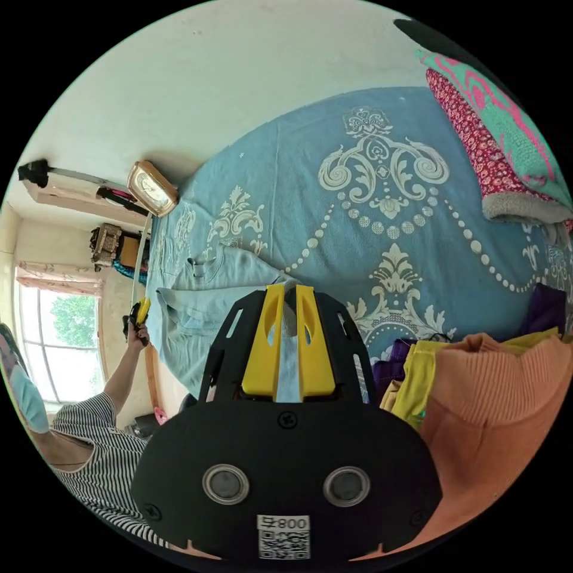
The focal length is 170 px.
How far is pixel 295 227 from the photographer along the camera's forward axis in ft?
1.135

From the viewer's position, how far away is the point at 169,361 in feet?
1.859

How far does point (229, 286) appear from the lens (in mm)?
433

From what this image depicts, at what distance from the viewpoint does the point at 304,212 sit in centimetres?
33.5

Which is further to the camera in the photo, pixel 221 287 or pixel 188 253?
pixel 188 253

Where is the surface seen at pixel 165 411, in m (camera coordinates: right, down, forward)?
(-2.812, 2.737, 2.588)

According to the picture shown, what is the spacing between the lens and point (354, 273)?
26.9 centimetres

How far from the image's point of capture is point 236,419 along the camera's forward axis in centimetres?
4.4

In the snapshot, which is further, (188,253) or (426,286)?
(188,253)

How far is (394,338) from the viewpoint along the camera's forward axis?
0.736 feet

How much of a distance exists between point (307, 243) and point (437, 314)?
26.6 cm

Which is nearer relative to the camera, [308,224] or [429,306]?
[429,306]

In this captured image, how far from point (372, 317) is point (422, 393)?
0.136 meters

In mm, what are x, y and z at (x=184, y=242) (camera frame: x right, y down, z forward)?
(-490, -230, 677)

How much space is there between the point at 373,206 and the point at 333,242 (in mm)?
102

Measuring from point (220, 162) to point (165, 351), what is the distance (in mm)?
859

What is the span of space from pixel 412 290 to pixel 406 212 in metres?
0.133

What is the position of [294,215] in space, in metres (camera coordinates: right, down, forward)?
(0.013, -0.168, 0.349)

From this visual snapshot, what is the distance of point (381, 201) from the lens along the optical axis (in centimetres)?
24.7

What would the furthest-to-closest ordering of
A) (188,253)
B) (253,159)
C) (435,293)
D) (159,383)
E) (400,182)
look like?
(159,383) → (188,253) → (253,159) → (400,182) → (435,293)

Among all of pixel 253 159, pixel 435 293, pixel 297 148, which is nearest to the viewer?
pixel 435 293

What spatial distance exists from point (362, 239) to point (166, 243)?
1080 millimetres

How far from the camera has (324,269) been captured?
0.299 metres
